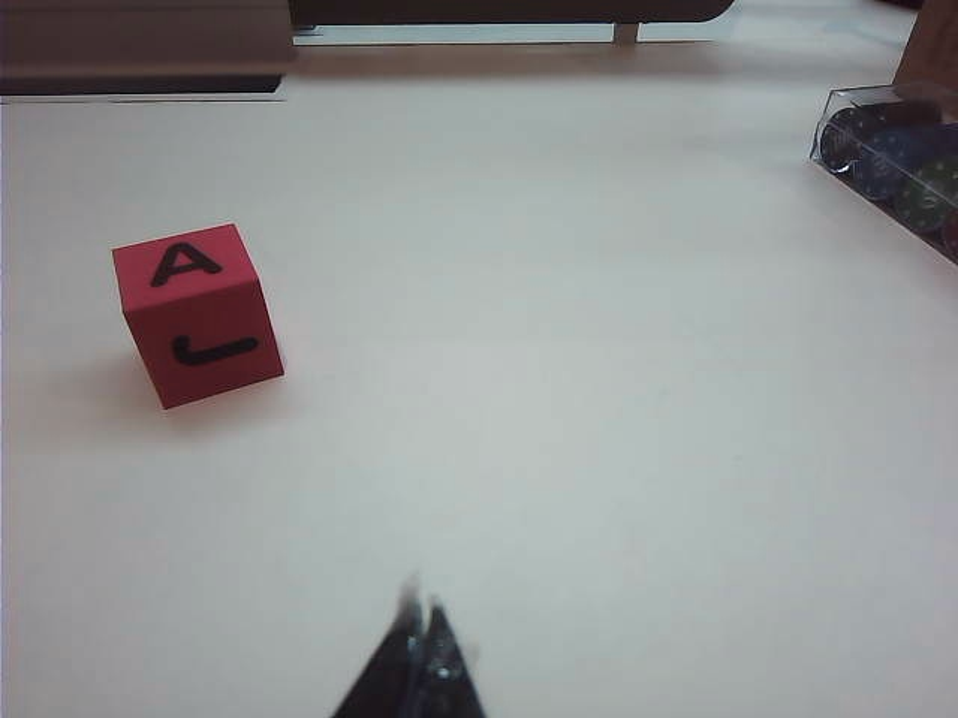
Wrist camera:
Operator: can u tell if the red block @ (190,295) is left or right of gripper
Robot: left
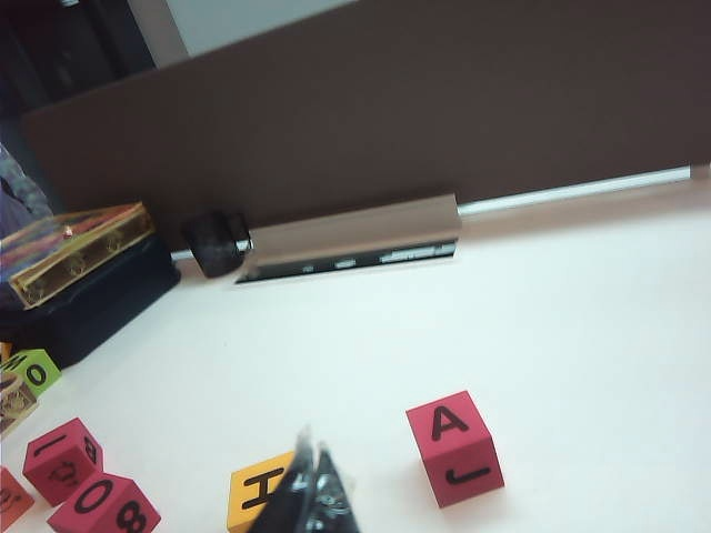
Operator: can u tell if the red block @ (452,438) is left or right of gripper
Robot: right
